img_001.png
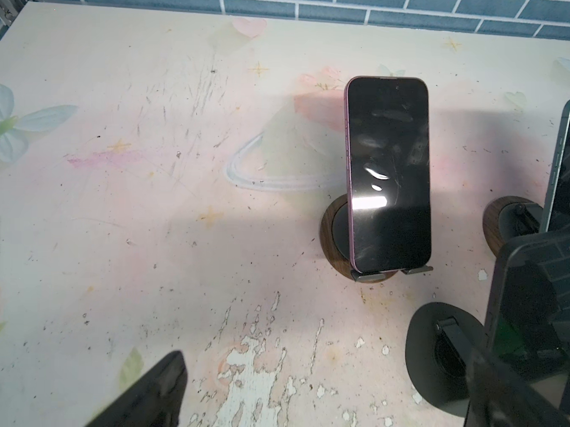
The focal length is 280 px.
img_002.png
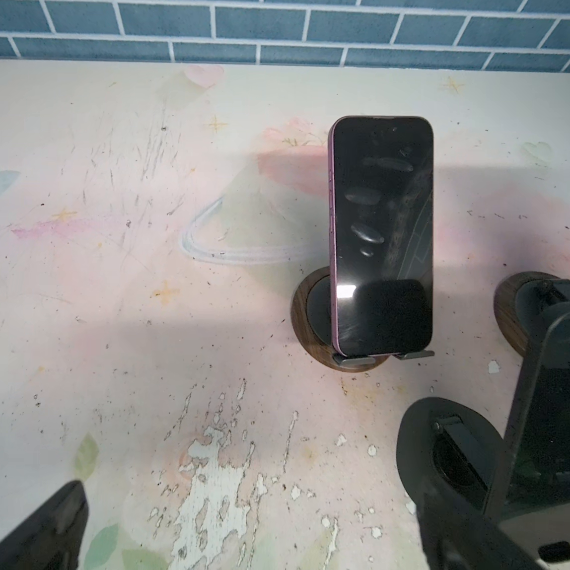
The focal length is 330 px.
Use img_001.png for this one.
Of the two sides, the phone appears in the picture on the right.
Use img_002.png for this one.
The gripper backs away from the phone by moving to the left.
